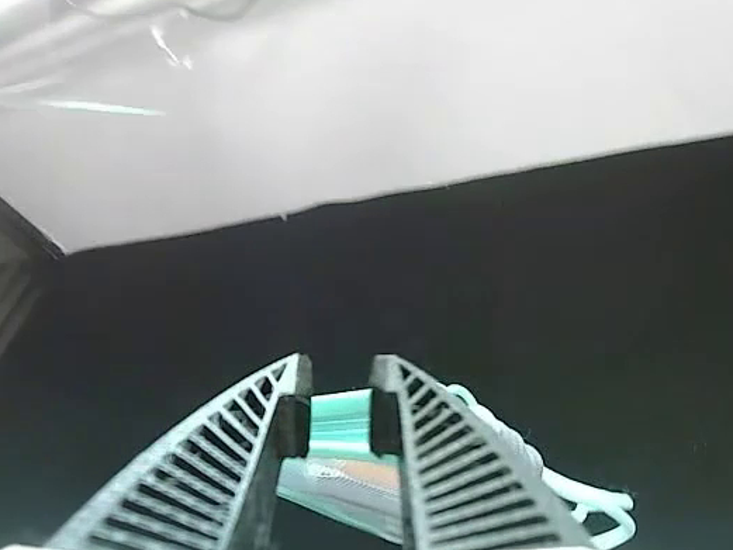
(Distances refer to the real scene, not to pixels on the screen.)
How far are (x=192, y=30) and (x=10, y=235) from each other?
42.2 centimetres

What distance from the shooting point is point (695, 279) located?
0.444 metres

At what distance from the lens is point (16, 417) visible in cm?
66.4

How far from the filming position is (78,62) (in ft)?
1.694

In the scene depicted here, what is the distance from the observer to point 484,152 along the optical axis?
0.550m

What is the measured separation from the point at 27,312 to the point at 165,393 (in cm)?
30.8

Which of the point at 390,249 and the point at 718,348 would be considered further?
the point at 390,249

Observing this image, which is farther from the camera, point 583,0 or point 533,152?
point 533,152

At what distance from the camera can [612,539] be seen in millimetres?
365

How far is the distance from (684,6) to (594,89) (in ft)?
0.260

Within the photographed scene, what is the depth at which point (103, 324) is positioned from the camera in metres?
0.699

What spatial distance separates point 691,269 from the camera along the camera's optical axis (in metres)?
0.449

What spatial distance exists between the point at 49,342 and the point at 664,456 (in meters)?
0.639

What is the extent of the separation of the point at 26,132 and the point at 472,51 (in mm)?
423

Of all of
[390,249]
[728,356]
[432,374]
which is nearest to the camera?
[728,356]

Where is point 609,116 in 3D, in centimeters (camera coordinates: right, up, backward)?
(19.1, 12.5, -50.8)

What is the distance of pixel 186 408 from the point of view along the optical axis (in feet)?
1.865

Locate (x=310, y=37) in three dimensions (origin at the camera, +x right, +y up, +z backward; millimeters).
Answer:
(-42, 177, -476)

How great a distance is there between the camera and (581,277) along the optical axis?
0.482m

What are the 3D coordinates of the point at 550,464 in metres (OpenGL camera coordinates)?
(0.117, -0.121, -0.407)

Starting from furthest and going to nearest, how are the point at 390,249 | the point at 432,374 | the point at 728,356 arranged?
the point at 390,249 > the point at 432,374 > the point at 728,356

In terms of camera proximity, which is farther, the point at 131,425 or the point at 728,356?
the point at 131,425

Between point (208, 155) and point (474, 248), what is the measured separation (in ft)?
0.856
